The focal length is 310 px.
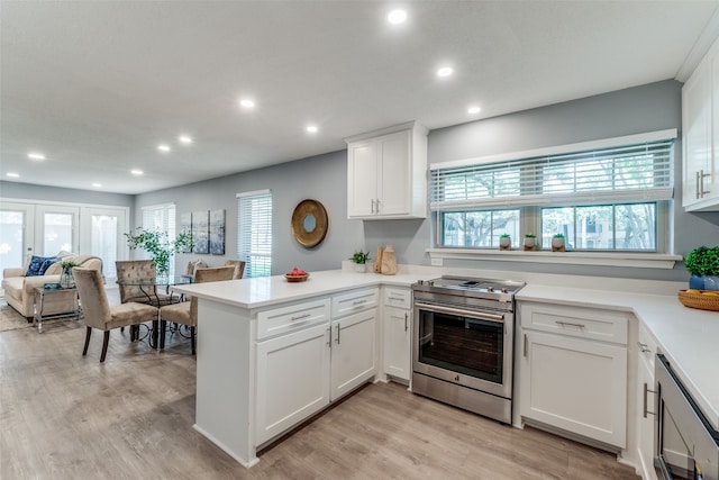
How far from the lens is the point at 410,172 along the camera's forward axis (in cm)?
312

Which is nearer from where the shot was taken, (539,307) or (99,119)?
(539,307)

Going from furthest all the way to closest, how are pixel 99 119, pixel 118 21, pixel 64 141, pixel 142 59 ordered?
pixel 64 141
pixel 99 119
pixel 142 59
pixel 118 21

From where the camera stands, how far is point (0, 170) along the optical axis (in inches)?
213

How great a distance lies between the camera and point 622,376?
1.90m

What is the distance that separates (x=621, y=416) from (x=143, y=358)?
4.26 m

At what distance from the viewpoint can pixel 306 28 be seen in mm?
1763

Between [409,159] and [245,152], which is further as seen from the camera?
[245,152]

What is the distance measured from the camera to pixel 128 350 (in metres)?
3.70

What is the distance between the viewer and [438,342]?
2.60 metres

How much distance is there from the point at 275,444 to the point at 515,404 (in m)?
1.69

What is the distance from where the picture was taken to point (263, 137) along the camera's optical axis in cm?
363

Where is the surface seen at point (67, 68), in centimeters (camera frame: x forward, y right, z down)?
(217, -201, -119)

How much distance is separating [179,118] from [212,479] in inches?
118

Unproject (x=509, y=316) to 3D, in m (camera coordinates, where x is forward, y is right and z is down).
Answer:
(2.25, 1.07, 0.55)

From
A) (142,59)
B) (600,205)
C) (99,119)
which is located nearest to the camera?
(142,59)

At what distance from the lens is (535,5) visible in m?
1.57

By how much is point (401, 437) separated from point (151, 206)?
7.96m

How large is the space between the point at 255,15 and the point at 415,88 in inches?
49.3

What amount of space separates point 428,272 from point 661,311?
1831 mm

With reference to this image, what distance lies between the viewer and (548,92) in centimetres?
248

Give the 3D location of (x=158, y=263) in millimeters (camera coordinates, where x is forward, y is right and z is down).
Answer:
(4602, -2932, 345)

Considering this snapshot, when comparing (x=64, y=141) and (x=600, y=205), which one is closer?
(x=600, y=205)
